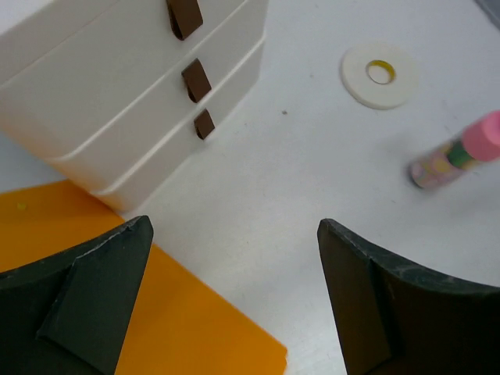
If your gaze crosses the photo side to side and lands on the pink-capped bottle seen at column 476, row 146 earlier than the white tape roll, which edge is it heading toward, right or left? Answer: left
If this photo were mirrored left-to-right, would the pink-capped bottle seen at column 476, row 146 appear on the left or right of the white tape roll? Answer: left
